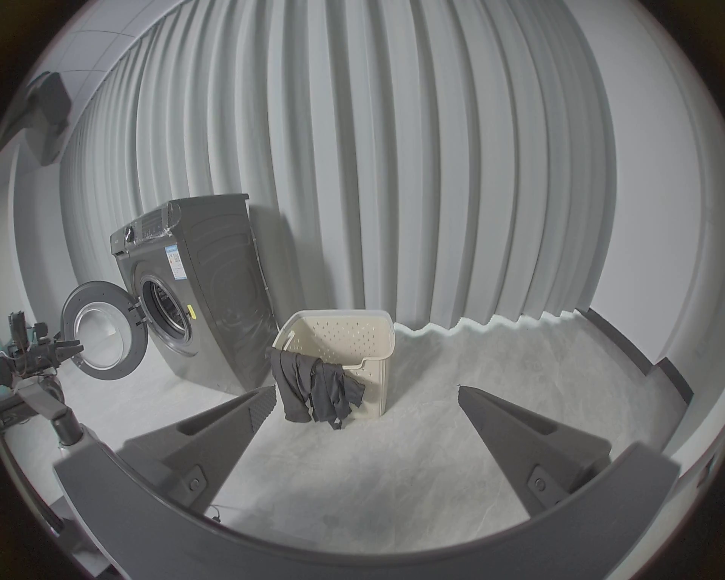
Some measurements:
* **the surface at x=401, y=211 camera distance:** 35 in
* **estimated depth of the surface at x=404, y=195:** 34 in
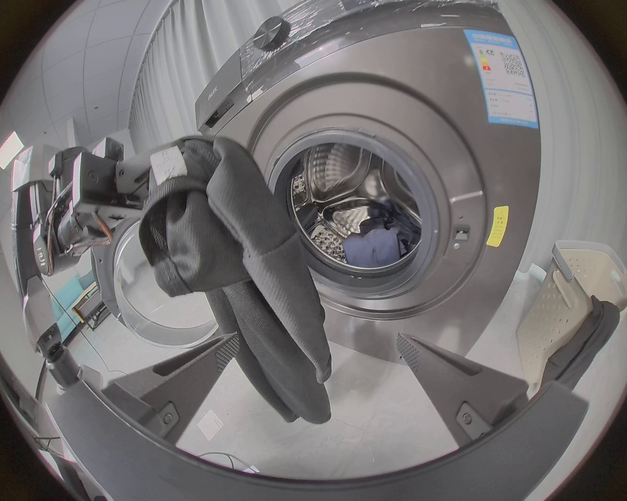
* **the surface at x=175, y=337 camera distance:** 13 in
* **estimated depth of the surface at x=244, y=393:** 19 in
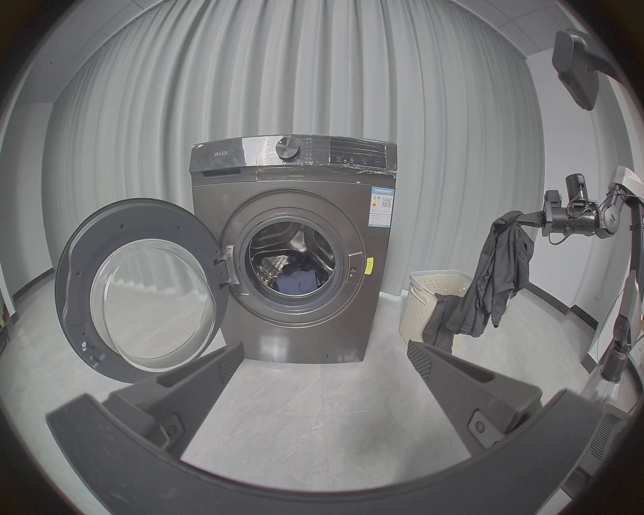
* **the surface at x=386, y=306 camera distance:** 44 in
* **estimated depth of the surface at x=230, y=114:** 29 in
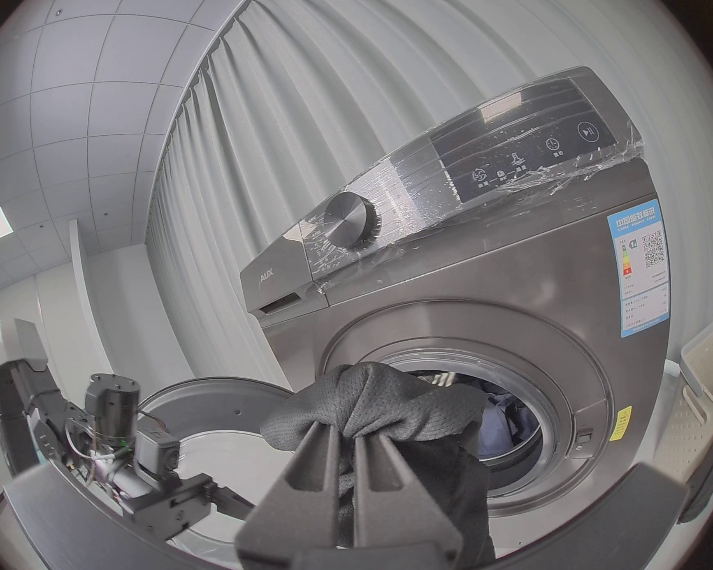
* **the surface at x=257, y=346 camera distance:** 54 in
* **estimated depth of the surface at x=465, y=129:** 6 in
